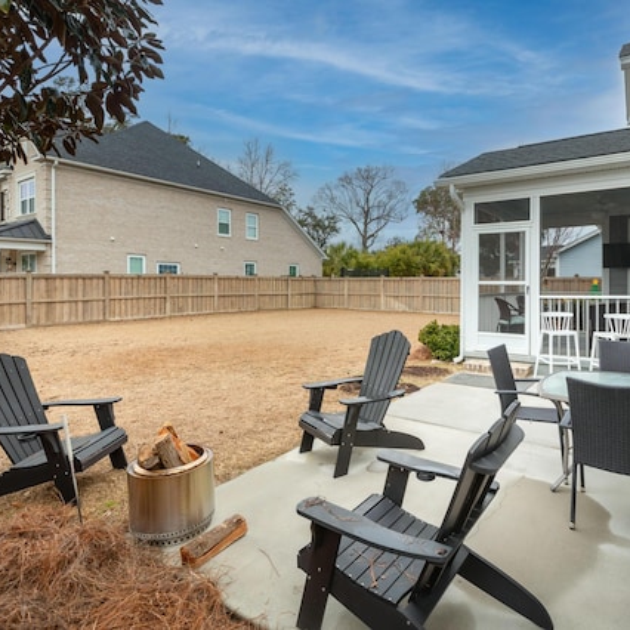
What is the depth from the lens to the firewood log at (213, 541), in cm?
246.9
